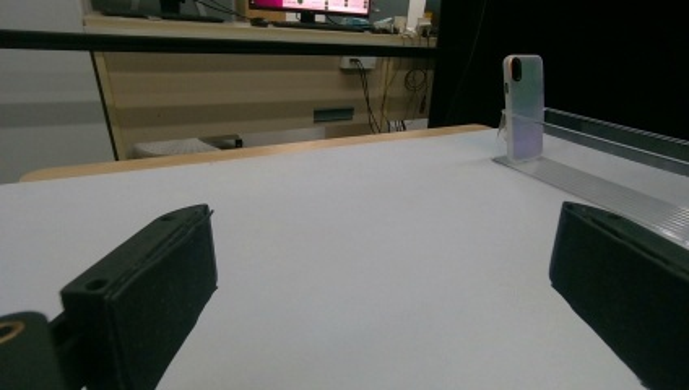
**Question:** How big is the iridescent phone case at pixel (522, 109) along its longest side? Round it.
**Answer:** About 14 cm.

**Question:** Please report the distance between the lens and the iridescent phone case at pixel (522, 109). Round it.
**Answer:** About 49 cm.

**Question:** please estimate depth for the tray at pixel (603, 190)
Round it.
**Answer:** About 41 cm.

